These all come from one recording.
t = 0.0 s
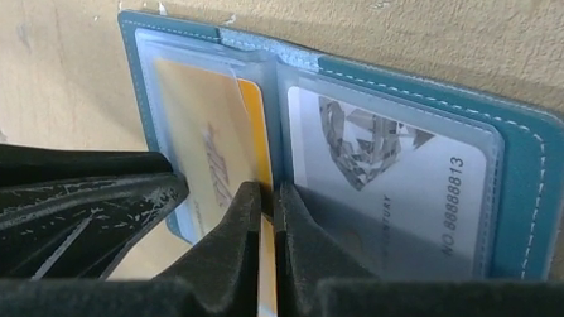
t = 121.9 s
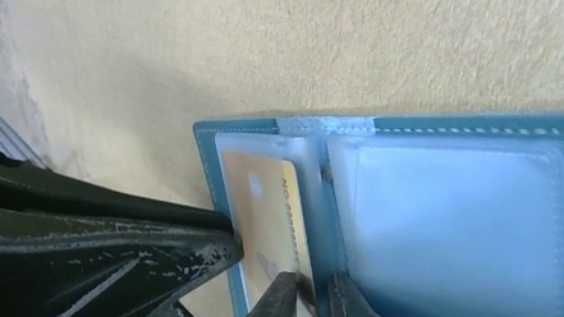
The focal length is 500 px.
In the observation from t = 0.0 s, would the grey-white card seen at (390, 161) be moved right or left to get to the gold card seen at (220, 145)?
left
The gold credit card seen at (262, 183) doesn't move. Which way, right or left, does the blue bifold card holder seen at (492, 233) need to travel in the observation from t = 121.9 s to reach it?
left
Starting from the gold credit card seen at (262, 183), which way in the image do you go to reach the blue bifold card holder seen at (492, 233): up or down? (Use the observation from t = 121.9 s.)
down
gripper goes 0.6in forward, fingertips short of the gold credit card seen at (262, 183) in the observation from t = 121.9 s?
yes
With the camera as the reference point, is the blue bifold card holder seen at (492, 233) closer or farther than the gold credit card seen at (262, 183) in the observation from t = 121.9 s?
closer
